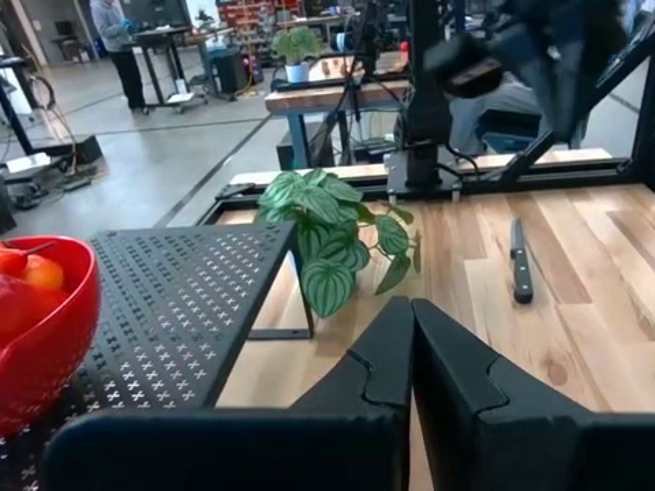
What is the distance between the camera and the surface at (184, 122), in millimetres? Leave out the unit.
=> 5606
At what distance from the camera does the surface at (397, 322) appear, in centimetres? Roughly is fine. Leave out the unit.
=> 9
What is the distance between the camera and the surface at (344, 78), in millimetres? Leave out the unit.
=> 1953
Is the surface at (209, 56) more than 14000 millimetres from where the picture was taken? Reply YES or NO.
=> NO
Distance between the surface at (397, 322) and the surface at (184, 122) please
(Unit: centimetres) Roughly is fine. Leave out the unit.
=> 598
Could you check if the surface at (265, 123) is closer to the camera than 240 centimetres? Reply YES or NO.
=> NO
